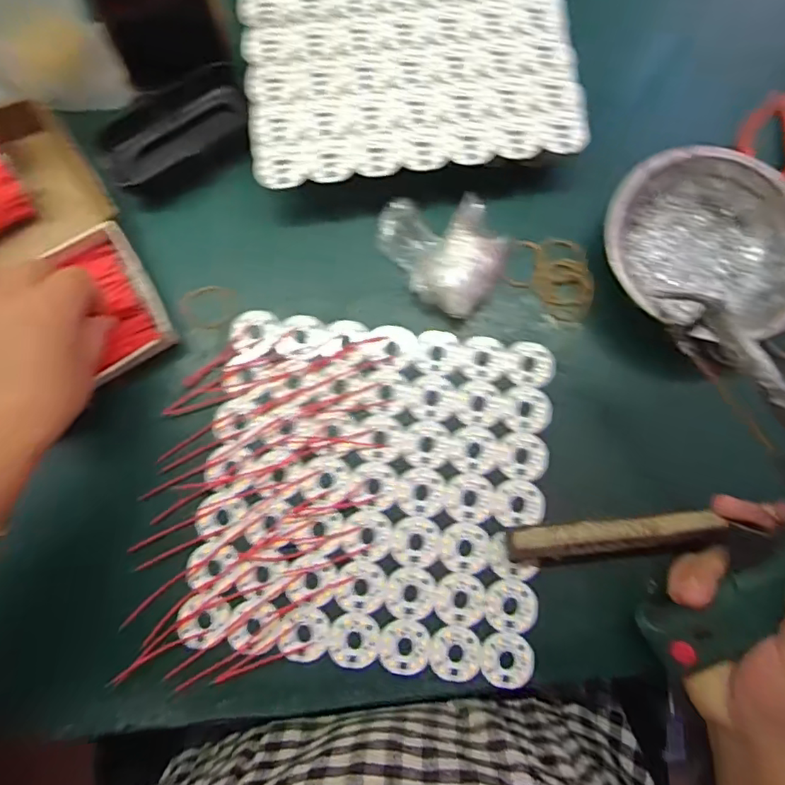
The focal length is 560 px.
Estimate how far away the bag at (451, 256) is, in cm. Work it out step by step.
Edges: (376, 242), (510, 242)
Real size: about 9.0 cm
Apparent size = 510 - 376 = 134 px
Distance from the camera = focal length * real size / apparent size = 560 * 9.0 / 134 = 37.6 cm
